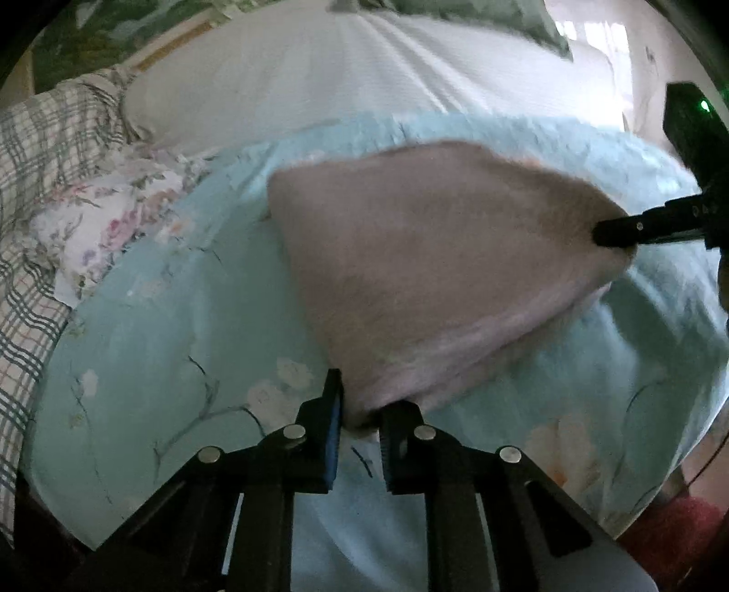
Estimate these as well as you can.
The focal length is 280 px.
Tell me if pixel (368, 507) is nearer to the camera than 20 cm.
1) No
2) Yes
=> 2)
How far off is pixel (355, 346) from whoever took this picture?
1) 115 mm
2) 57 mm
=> 1)
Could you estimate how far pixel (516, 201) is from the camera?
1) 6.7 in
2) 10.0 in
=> 1)
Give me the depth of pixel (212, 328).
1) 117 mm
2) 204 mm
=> 2)
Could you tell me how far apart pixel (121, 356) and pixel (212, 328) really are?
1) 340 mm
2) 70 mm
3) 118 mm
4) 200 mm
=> 3)
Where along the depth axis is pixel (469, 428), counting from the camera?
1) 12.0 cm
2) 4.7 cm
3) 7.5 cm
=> 1)
